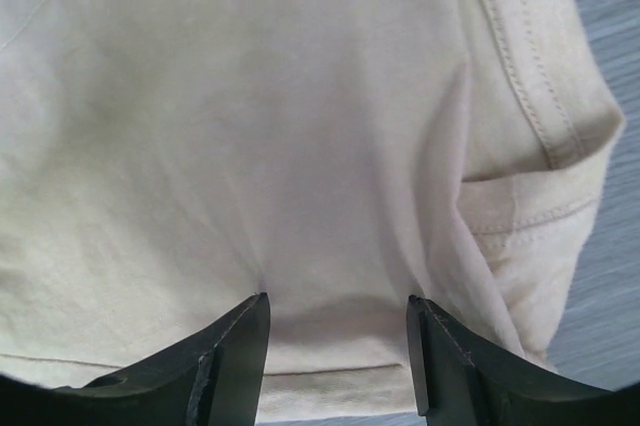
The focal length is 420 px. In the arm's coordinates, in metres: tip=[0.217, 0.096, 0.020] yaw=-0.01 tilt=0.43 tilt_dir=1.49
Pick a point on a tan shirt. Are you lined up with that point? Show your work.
Tan shirt: pixel (347, 157)
Spot straight below the gripper: (339, 298)
Error right in the picture ~ 0.002 m
Error up in the picture ~ 0.052 m
Picture right, in the arm's axes = (cos(yaw), sin(yaw)) = (cos(-0.01), sin(-0.01)) = (1.000, -0.010)
Picture up, in the arm's axes = (-sin(yaw), cos(yaw)) = (0.010, 1.000)
Move = error right * picture right + error up * picture up = 0.002 * (1.000, -0.010) + 0.052 * (0.010, 1.000) = (0.003, 0.052) m
Target = tip + move = (0.217, 0.096) + (0.003, 0.052) = (0.220, 0.148) m
Length of the move = sqrt(0.003**2 + 0.052**2) = 0.052 m
Lined up (within 0.02 m)? 0.052 >= 0.02, so no
